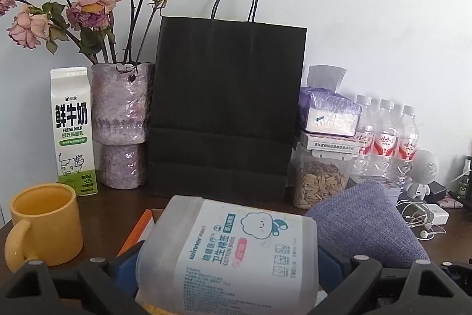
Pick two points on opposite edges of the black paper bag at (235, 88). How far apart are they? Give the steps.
True size: about 24.7 cm
Edges: (153, 79), (298, 96)
Size in the image = sqrt((298 - 153)^2 + (96 - 79)^2) = 146 px
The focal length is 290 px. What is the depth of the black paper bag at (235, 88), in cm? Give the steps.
Depth = focal length * true size / size in the image = 290 * 24.7 / 146 = 49.1 cm
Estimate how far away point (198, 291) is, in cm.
11.1
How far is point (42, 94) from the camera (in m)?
0.565
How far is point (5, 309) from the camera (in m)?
0.051
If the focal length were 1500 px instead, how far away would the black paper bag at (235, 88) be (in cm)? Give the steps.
Depth = focal length * true size / size in the image = 1500 * 24.7 / 146 = 253.8 cm
